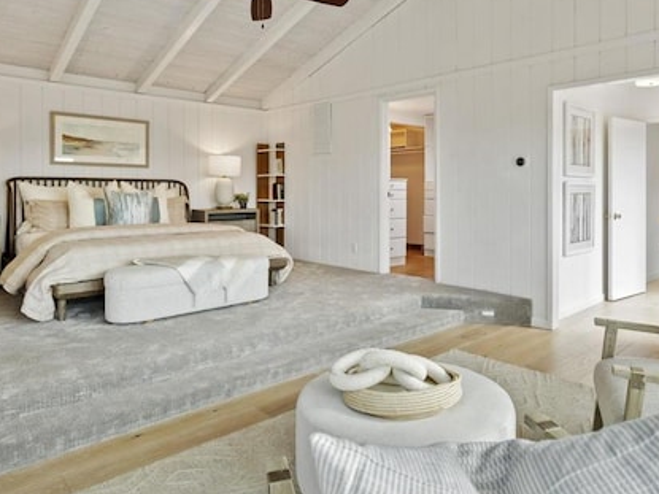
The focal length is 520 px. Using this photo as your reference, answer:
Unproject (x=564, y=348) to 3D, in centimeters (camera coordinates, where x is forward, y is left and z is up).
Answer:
(397, -184, -79)

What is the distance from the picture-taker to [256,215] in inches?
289

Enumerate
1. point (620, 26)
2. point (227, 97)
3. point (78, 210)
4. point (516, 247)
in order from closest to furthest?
point (620, 26), point (516, 247), point (78, 210), point (227, 97)

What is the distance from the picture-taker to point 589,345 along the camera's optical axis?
4.01 metres

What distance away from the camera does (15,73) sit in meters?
6.00

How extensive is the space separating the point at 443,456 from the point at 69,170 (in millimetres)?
6653

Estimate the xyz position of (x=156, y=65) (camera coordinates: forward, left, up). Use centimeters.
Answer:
(620, 205, 216)

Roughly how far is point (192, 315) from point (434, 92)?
326 cm

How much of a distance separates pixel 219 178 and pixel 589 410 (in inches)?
231

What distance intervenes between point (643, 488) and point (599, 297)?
205 inches

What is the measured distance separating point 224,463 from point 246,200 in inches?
215

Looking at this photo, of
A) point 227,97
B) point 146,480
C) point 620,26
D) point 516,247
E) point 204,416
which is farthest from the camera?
point 227,97

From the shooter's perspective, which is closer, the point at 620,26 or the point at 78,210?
the point at 620,26

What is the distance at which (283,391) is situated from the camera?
10.8ft

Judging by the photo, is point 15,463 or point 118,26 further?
point 118,26

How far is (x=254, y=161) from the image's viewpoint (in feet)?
26.1

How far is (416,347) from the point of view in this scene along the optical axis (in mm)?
4103

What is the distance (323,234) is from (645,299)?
390 centimetres

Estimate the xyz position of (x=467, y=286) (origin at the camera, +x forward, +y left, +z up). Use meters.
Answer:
(5.18, -1.41, -0.40)

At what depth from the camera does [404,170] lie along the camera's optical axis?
9.76 metres

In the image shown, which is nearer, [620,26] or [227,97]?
[620,26]

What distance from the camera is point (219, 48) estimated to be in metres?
6.18

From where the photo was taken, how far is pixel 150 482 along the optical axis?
235cm
